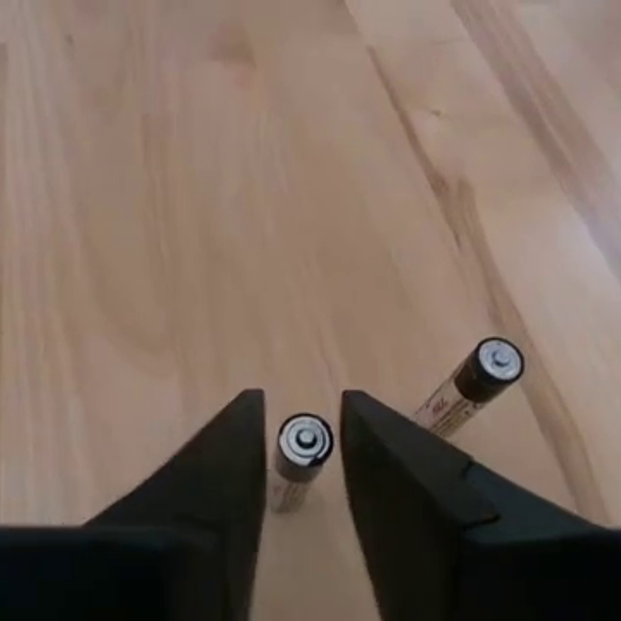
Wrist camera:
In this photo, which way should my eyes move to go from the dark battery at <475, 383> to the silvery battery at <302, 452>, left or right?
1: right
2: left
2

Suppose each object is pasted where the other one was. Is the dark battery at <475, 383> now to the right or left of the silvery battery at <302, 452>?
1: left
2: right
1

